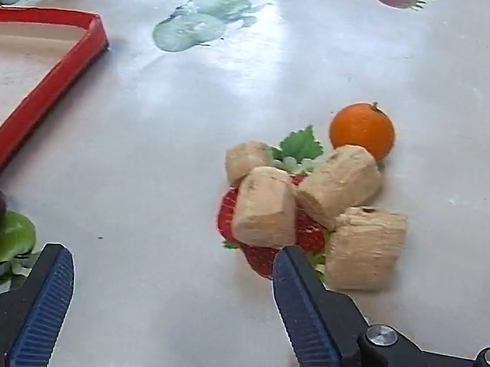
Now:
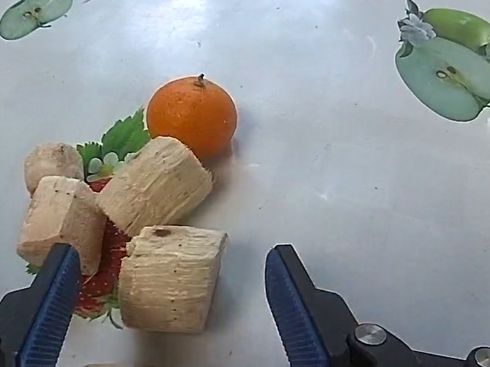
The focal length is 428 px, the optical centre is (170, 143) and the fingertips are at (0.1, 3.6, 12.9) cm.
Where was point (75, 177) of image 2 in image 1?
[280, 170]
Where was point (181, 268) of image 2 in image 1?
[386, 234]
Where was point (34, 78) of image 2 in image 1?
[202, 88]
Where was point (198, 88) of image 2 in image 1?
[376, 112]
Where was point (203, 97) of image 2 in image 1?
[380, 119]
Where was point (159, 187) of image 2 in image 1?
[352, 181]
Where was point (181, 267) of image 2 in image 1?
[386, 233]
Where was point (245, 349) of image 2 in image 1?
[406, 306]
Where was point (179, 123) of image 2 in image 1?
[364, 136]
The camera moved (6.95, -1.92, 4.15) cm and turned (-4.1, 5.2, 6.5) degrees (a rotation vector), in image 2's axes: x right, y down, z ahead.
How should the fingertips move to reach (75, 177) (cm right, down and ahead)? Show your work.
In image 1: (280, 170)
Lens distortion: small
Without the rotation = (280, 170) rotated by (4.1, -5.2, -6.5) degrees = (240, 129)
Disparity in x = 240 - 75 = 165 px
Pixels from centre = 240 - 170 = 70 px
Depth = (focal length * move right - pixels from centre * move ahead) / disparity = (428 * 6.95 - 70 * 4.15) / 165 = (2974.6 - 290.5) / 165 = 2684.1 / 165 = 16.3 cm
Right of the camera = (x - centre x) * depth / focal length = (75 - 170) * 16.3 / 428 = -3.6 cm
Down from the camera = (y - centre y) * depth / focal length = (177 - 143) * 16.3 / 428 = 1.3 cm
From the fingertips = (right, down, depth) - fingertips = (-3.6, 1.3, 16.3) - (0.1, 3.6, 12.9) = (-3.7, -2.3, 3.4) cm
Would the fingertips close on that exact spot? no
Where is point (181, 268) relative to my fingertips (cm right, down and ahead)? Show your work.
In image 1: (386, 234)
Lens distortion: too large to triangulate
Depth ~ 11.6 cm
Right of the camera = (x - centre x) * depth / focal length = (181 - 170) * 11.6 / 428 = 0.3 cm
Down from the camera = (y - centre y) * depth / focal length = (268 - 143) * 11.6 / 428 = 3.4 cm
From the fingertips = (right, down, depth) - fingertips = (0.3, 3.4, 11.6) - (0.1, 3.6, 12.9) = (0.2, -0.2, -1.3) cm
Would the fingertips close on that exact spot? yes
